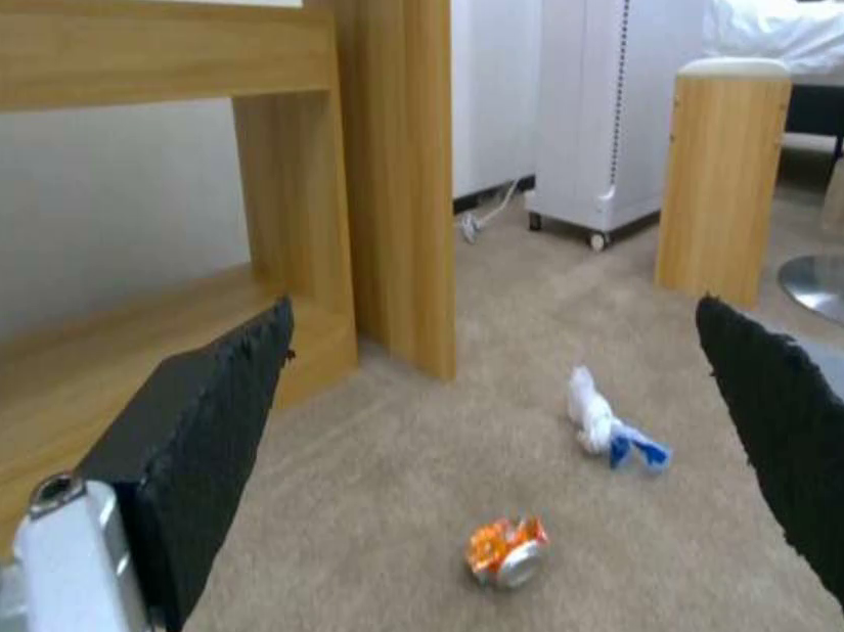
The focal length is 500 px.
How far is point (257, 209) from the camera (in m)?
1.067
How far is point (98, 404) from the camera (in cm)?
69.2
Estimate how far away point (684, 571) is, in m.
0.578
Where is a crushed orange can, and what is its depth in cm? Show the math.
Position in the image: (505, 550)
Opposite edges: (465, 554), (542, 551)
Span in pixels = sqrt((542 - 465)**2 + (554 - 551)**2) = 77 px
True span ~ 8.9 cm
Distance = focal length * true span / span in pixels = 500 * 8.9 / 77 = 57.8 cm
